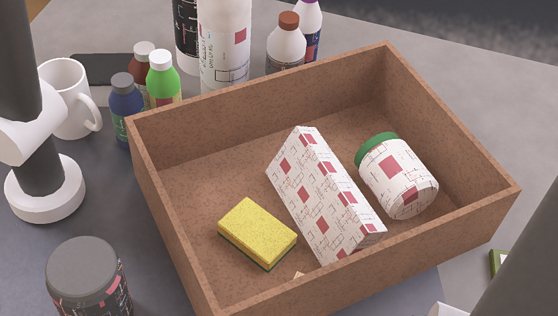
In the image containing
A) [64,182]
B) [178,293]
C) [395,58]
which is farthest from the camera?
[395,58]

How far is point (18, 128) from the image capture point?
2.202 ft

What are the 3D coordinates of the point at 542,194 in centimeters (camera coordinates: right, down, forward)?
(38.5, 5.3, 88.5)

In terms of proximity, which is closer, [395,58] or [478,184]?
[478,184]

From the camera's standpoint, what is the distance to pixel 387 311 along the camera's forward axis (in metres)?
0.75

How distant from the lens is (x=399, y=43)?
1082 mm

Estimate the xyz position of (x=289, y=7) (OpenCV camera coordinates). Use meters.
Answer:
(0.019, -0.280, 1.127)

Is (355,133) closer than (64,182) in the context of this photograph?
No

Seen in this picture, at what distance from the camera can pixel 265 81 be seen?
82.6cm

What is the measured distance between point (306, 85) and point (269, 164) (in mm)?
126

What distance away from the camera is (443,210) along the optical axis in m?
0.85

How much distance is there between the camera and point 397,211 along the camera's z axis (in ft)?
2.61

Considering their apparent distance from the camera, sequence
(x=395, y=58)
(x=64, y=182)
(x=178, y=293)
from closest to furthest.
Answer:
(x=178, y=293) < (x=64, y=182) < (x=395, y=58)

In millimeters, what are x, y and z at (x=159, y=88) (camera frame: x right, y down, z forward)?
(-163, -95, 828)

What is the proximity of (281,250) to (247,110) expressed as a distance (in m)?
0.21

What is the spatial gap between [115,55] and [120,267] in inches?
18.38

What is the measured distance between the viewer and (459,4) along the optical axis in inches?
98.43

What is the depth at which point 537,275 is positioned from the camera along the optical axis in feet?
1.15

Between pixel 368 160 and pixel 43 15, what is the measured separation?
0.64 meters

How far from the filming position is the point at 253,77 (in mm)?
1002

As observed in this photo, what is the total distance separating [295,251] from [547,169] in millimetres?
417

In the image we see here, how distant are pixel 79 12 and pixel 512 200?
0.79 metres
